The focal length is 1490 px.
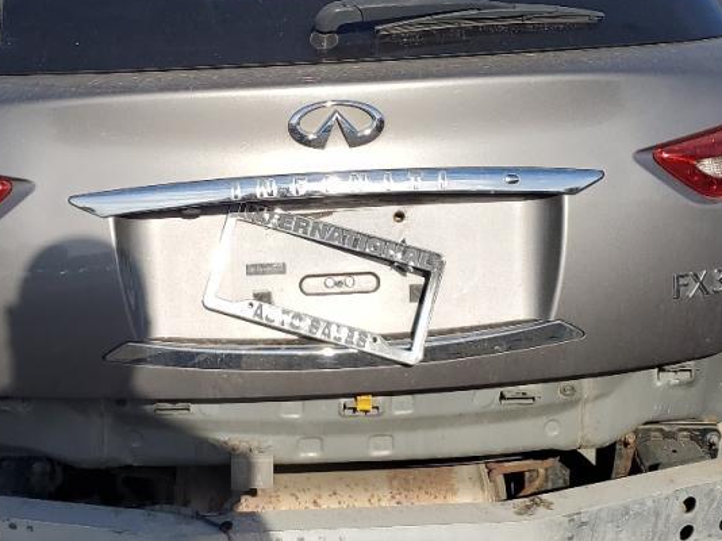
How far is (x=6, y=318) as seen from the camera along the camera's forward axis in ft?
8.77

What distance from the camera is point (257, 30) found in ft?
9.28

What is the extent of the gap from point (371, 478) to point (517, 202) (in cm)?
70

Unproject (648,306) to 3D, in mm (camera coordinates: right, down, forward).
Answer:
(531, 66, 2793)

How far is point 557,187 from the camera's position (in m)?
2.68

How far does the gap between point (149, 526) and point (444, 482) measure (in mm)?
640

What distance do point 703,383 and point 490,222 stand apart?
63 cm

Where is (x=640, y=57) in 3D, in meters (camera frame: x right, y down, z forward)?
(0.53, -0.40, 2.86)

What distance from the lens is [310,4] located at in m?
2.90

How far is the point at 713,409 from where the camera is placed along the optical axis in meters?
3.06

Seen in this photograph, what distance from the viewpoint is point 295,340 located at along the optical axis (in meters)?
2.72

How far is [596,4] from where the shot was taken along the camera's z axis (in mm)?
2988

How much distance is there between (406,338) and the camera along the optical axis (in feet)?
9.00

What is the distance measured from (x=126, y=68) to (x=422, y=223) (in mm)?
625

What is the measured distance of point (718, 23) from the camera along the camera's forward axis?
10.2 feet

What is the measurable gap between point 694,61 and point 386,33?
1.96ft

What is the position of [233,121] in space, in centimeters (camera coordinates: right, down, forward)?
(-23, -26, 262)

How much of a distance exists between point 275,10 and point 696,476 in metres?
1.27
